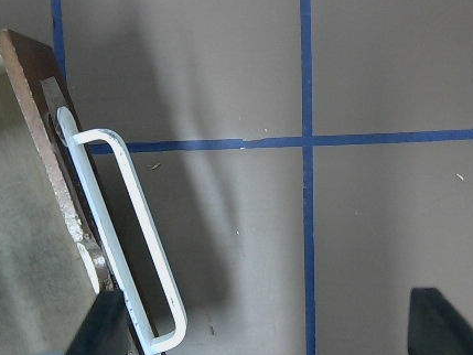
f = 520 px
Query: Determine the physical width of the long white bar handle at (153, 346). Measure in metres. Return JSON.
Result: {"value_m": 0.038}
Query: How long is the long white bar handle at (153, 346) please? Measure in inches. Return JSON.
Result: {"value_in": 6.6}
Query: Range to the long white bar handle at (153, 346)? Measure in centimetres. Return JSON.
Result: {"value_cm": 37.7}
